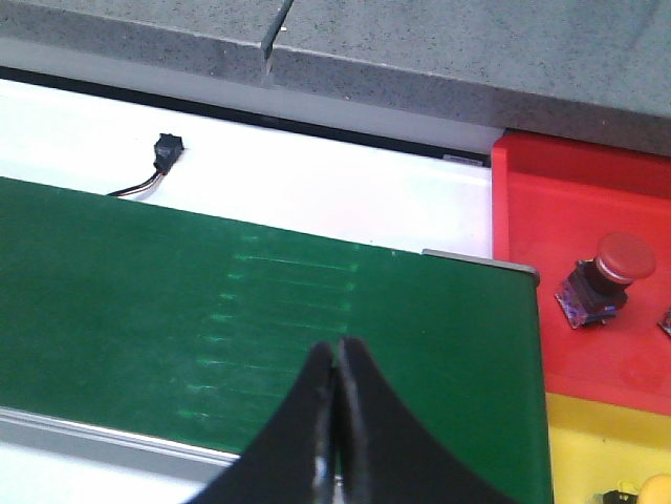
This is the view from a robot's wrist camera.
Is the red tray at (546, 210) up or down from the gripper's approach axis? Down
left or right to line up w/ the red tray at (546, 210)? Right
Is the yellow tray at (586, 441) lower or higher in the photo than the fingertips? Lower
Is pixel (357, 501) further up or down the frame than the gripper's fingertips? Down
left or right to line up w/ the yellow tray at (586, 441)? Right
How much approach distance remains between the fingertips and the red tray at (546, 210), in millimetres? 349 mm
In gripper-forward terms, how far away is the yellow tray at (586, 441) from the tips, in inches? 6.8 in
